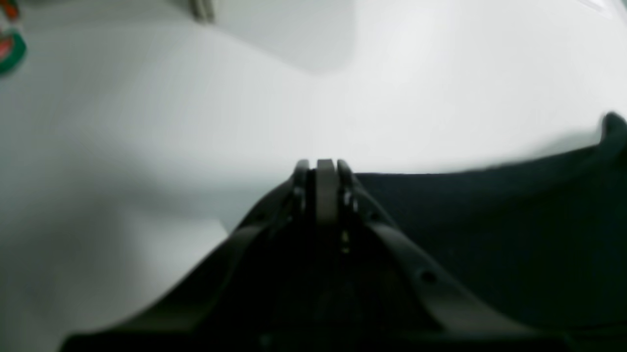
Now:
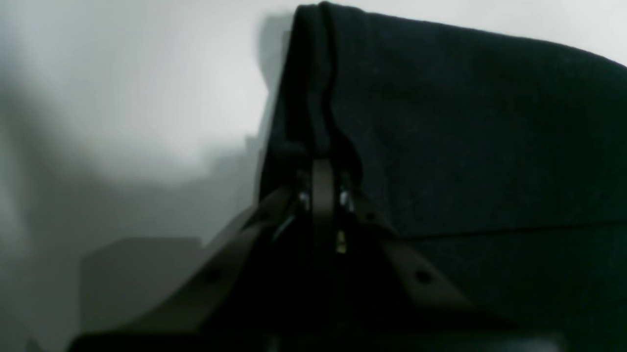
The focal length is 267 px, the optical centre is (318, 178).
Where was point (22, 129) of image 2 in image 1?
[61, 319]
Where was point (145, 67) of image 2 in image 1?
[139, 270]
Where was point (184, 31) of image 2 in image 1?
[162, 246]
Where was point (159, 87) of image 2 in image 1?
[147, 281]
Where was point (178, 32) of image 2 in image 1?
[159, 247]
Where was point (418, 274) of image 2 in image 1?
on the gripper
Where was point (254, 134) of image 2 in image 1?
hidden
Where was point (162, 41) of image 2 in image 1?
[150, 254]
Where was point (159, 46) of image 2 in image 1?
[148, 257]
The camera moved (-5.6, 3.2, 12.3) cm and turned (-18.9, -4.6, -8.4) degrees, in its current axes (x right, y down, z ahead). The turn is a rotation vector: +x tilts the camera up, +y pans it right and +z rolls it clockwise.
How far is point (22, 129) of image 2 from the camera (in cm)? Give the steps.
Same point in image 1: (61, 319)
Lens distortion: too large to triangulate
Depth by eye ≈ 12.6 cm
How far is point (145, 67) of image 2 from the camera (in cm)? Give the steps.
Same point in image 1: (139, 270)
Lens distortion: small
With the camera's turn undone = (139, 270) rotated by (18.9, 4.6, 8.4) degrees = (171, 154)
Shift in y = 154 - 67 = 87 px
Pixels from centre = 154 - 178 = -24 px
Depth = (focal length * move down - pixels from centre * move ahead) / shift = (267 * 3.2 - (-24) * 12.3) / 87 = (854.4 - (-295.2)) / 87 = 1149.6 / 87 = 13.2 cm
